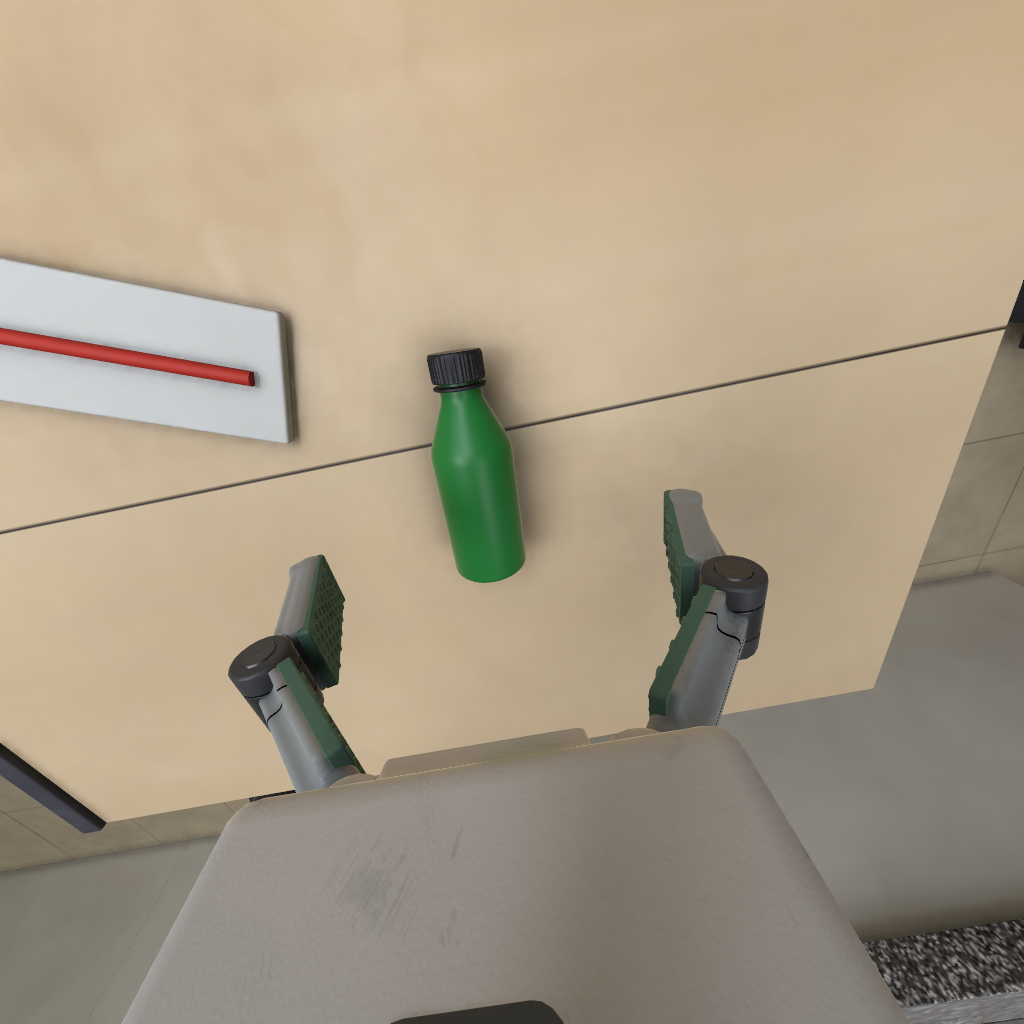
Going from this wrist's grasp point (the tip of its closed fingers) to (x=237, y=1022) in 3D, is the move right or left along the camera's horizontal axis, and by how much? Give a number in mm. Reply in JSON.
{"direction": "left", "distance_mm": 21}

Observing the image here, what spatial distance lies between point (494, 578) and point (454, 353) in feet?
0.411

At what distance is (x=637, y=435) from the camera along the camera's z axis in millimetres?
238

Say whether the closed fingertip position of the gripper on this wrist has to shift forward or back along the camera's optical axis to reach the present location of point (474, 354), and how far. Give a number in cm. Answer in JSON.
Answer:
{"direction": "forward", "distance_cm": 2.4}

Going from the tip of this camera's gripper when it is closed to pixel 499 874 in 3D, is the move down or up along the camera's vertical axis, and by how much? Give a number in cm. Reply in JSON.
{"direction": "down", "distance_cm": 2.7}

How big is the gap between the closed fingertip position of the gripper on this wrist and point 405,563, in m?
0.135

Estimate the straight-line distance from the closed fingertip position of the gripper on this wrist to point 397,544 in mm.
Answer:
129

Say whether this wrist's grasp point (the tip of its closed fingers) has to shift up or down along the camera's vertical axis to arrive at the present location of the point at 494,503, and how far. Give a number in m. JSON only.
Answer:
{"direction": "up", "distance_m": 0.019}

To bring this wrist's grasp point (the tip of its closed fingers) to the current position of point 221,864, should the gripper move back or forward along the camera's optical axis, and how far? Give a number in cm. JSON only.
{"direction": "back", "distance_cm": 10.8}

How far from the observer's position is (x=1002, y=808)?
0.804 metres

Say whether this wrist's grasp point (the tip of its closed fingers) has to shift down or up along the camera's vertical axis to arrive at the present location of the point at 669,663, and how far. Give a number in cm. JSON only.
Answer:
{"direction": "down", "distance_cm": 1.8}

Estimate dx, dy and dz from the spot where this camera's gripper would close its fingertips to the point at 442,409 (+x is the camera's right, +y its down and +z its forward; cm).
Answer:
(-3.0, -6.8, 3.7)

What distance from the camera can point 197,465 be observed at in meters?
0.230

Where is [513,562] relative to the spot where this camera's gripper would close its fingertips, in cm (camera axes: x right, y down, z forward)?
(0.7, 1.6, 6.9)

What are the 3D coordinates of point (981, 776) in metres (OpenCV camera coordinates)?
(1.070, 0.603, 0.856)

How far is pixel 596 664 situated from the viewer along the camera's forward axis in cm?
32.8

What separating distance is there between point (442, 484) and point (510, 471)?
0.124 ft

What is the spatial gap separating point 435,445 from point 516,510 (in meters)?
0.059

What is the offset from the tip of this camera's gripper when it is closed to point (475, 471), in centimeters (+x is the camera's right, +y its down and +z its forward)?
(-1.3, -3.5, 3.7)

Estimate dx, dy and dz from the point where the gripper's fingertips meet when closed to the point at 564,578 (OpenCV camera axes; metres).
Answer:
(0.046, 0.036, 0.127)
